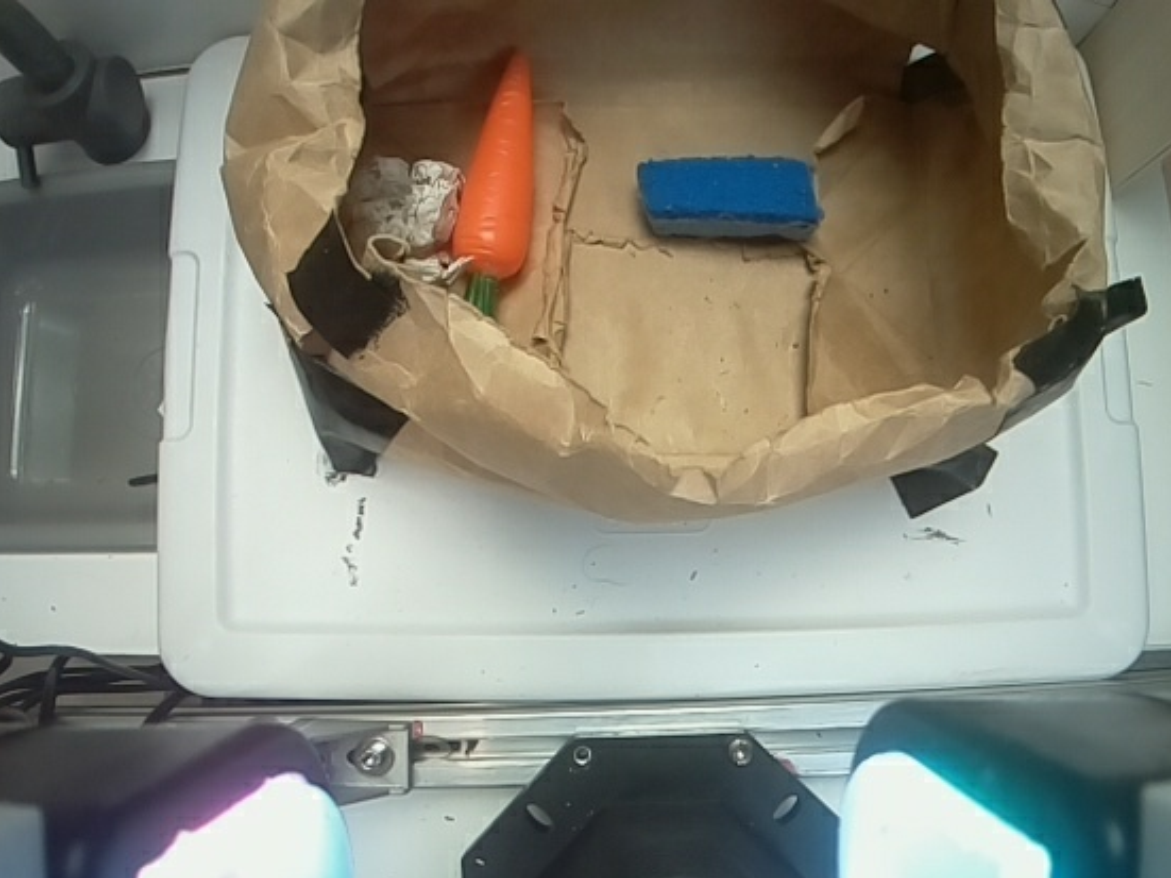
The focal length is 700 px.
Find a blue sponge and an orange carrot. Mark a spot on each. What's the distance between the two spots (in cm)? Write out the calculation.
Blue sponge: pixel (725, 196), depth ≈ 26.8 cm
Orange carrot: pixel (496, 203), depth ≈ 26.7 cm
Offset across the image ≈ 8.9 cm
Depth offset = 26.8 − 26.7 = 0.1 cm
Straight-line distance = √(offset across the image² + depth offset²) = √(8.9² + 0.1²) = 8.9 cm
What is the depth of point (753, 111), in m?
0.294
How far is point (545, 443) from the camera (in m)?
0.166
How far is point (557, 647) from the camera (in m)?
0.281
